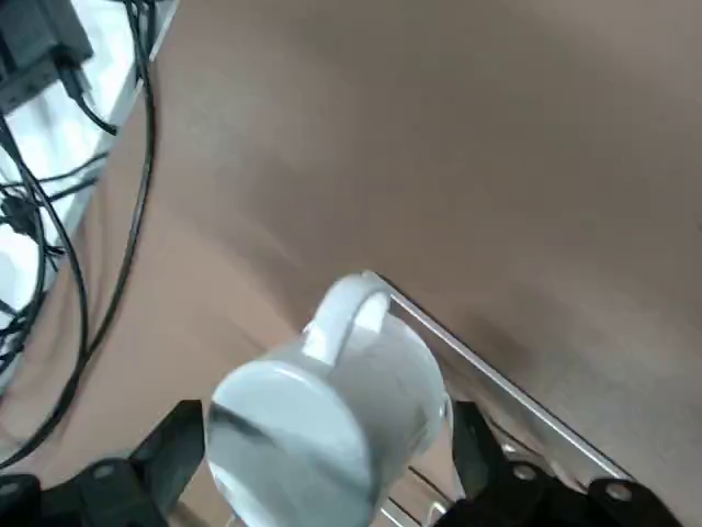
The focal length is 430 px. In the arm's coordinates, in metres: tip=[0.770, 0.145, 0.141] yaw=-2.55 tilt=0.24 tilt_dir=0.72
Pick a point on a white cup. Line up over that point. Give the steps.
White cup: at (329, 413)
Going straight down, the gripper lands at: (330, 407)
Gap right in the picture ~ 0.005 m
Gap up in the picture ~ 0.006 m
Picture right, in the arm's axes = (cos(yaw), sin(yaw)) = (cos(-2.55), sin(-2.55)) = (-0.830, -0.558)
Picture up, in the arm's axes = (-sin(yaw), cos(yaw)) = (0.558, -0.830)
Move = gap right * picture right + gap up * picture up = 0.005 * (-0.830, -0.558) + 0.006 * (0.558, -0.830) = (-0.001, -0.008) m
Goal = tip + move = (0.770, 0.145) + (-0.001, -0.008) = (0.769, 0.137) m
Distance to move = sqrt((-0.001)**2 + (-0.008)**2) = 0.008 m
Lined up before the move (within 0.02 m)? 0.008 < 0.02, so yes
